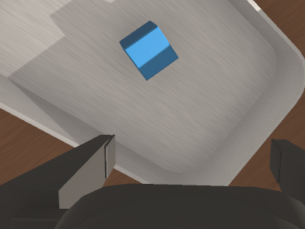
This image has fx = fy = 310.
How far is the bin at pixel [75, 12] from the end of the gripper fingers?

~0.179 metres

